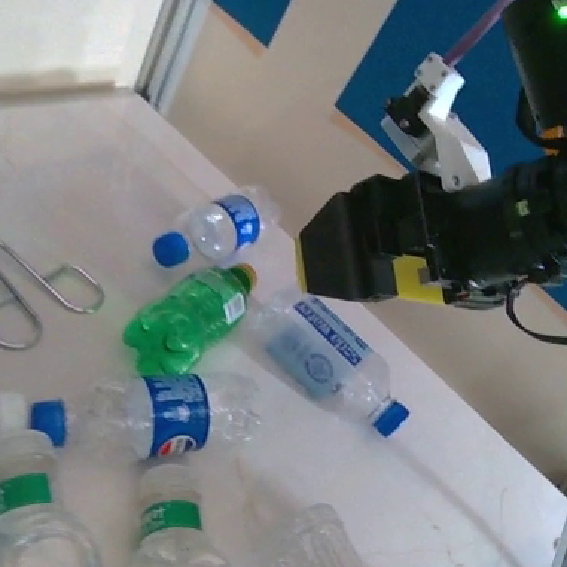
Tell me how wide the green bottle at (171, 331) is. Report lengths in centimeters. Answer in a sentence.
A gripper closing on the green bottle at (171, 331) needs an opening of about 5.4cm.
